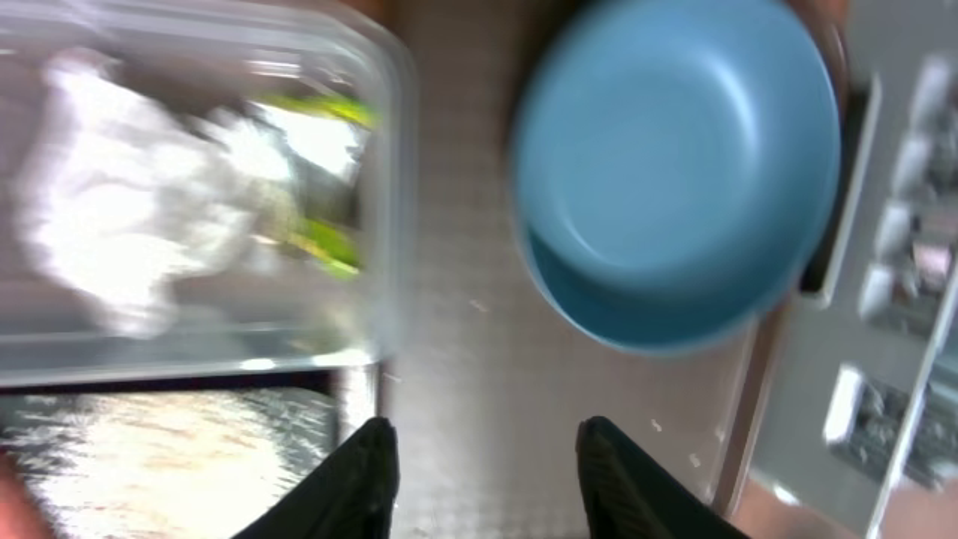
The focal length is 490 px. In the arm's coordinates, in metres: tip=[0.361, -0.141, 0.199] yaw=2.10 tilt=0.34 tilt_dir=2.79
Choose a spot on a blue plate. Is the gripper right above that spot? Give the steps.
Blue plate: at (677, 142)
Spot straight below the gripper: (390, 247)
Gap right in the picture ≈ 0.183 m
Gap up in the picture ≈ 0.061 m
Picture right, in the arm's axes = (cos(yaw), sin(yaw)) = (cos(2.10), sin(2.10)) = (-0.505, 0.863)
Picture up, in the arm's axes = (-sin(yaw), cos(yaw)) = (-0.863, -0.505)
Move = gap right × picture right + gap up × picture up = 0.183 × (-0.505, 0.863) + 0.061 × (-0.863, -0.505) = (-0.145, 0.127) m
New position = tip + move = (0.361, -0.141) + (-0.145, 0.127) = (0.216, -0.014) m
Length of the move = √((-0.145)² + 0.127²) = 0.193 m
Lined up (within 0.02 m)? 0.193 ≥ 0.02, so no
